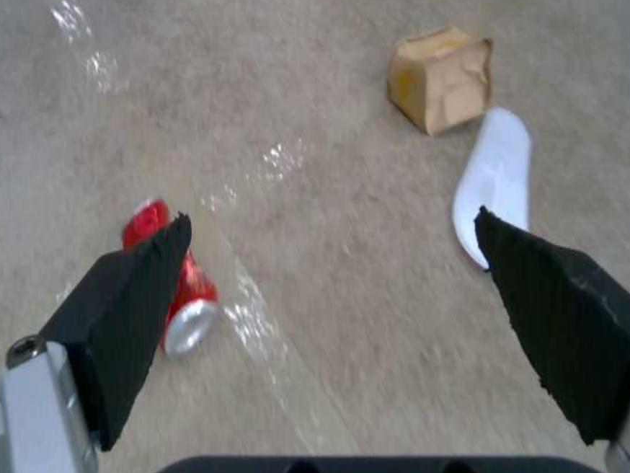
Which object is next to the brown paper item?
The smooth, elongated white object.
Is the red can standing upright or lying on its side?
The red can is lying on its side.
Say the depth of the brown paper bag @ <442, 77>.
52.3 cm
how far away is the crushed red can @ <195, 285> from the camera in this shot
32.5 cm
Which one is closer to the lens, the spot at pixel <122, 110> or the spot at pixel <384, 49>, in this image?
the spot at pixel <122, 110>
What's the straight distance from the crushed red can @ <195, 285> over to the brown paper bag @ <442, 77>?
41.8 cm
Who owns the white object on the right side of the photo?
The photo does not show who owns the white object, so I cannot tell.
